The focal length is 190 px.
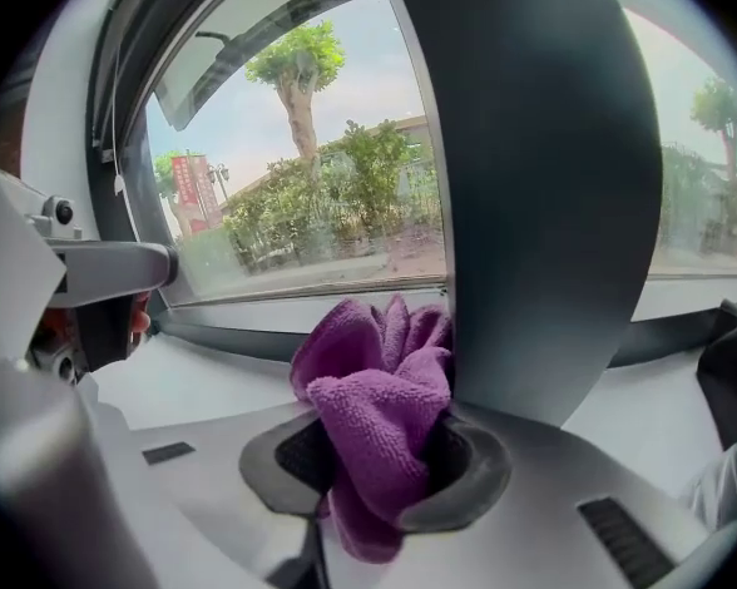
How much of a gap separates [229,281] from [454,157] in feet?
1.301

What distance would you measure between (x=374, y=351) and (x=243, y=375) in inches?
8.09

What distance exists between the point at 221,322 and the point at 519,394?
0.324m

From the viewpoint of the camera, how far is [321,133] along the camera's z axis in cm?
16.0

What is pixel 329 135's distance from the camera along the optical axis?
160 mm

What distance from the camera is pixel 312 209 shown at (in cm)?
20.3

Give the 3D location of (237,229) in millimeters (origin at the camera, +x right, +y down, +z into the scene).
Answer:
(-205, -100, 256)

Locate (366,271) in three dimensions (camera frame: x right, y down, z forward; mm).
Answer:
(-2, -26, 215)

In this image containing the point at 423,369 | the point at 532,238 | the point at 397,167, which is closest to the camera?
the point at 532,238

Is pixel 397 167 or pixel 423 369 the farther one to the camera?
pixel 397 167

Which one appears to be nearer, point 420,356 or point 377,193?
point 420,356

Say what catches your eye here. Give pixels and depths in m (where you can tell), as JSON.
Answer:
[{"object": "cloth", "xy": [377, 401]}, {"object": "pillar", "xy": [530, 182], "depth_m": 0.033}]

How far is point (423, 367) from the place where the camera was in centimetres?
8.1

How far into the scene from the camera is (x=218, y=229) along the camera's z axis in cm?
27.1

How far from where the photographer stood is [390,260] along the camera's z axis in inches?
7.86

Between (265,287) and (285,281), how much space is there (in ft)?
0.158

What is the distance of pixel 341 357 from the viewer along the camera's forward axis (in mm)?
89

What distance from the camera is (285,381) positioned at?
0.591 feet
